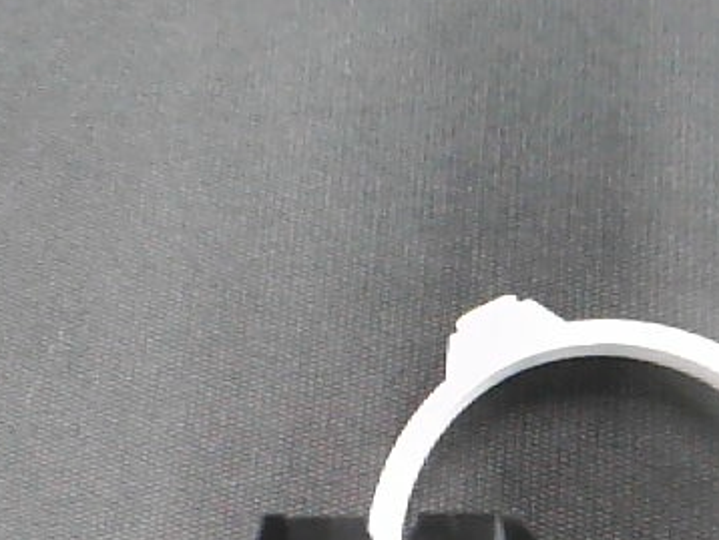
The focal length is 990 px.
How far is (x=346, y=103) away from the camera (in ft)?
0.985

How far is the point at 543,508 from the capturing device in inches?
10.17

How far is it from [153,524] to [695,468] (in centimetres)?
14.8

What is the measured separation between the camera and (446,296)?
0.279 m

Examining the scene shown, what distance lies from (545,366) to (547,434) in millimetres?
19

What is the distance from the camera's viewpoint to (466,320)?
0.898 feet

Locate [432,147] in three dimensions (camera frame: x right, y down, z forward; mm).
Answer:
(21, -36, 292)

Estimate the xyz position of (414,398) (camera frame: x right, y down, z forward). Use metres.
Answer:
(0.015, 0.036, 0.273)

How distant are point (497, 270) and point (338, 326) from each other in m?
0.048

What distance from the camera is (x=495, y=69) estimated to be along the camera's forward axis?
0.294 m

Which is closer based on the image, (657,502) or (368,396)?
(657,502)

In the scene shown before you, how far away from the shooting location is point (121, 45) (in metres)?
0.317

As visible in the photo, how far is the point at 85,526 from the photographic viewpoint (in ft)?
0.916

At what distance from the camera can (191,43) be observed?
0.314 metres

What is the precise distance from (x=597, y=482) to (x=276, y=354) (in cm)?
9.6

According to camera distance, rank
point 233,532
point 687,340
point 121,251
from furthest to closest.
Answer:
point 121,251
point 233,532
point 687,340

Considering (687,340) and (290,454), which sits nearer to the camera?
(687,340)

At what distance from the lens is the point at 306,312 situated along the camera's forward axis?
28.6 cm

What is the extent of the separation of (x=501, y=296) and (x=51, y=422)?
13.5cm

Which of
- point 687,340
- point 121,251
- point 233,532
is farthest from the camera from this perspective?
point 121,251

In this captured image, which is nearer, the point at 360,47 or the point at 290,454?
the point at 290,454

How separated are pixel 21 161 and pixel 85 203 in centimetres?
2.6

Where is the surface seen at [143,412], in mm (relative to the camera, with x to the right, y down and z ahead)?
(-62, 41, 285)
